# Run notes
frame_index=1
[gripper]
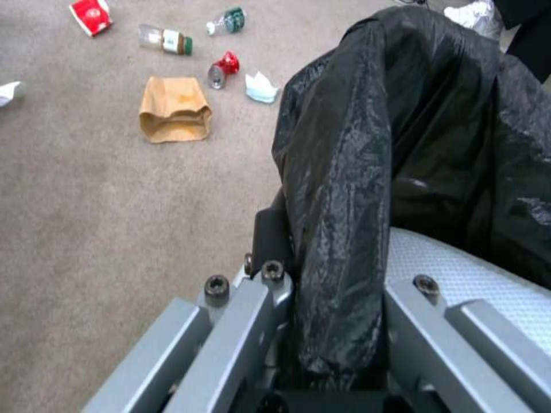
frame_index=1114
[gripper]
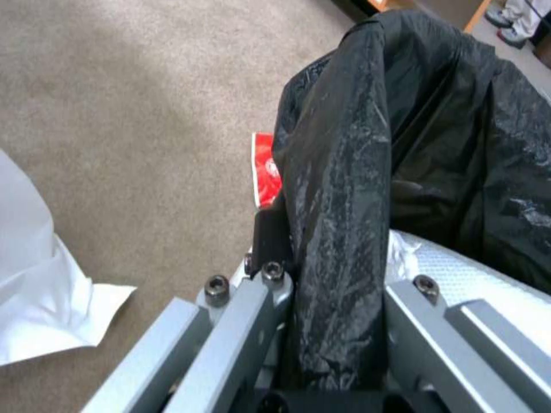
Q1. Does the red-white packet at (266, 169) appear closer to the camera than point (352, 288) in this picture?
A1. no

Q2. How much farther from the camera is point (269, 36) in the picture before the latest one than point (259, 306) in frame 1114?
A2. 1.054 m

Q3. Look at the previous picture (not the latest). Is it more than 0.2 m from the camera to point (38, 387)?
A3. yes

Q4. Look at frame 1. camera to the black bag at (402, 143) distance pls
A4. ~0.179 m

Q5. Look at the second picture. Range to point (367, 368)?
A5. ~0.082 m

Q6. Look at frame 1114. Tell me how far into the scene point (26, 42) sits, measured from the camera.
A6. ~0.605 m

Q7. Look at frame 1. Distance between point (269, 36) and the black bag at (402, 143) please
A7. ~1.081 m

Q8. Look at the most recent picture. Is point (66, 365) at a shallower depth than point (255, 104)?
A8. yes

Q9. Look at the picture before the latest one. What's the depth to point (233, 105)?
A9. ~0.845 m

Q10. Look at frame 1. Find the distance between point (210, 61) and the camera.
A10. ~0.954 m

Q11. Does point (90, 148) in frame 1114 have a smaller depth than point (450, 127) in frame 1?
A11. no

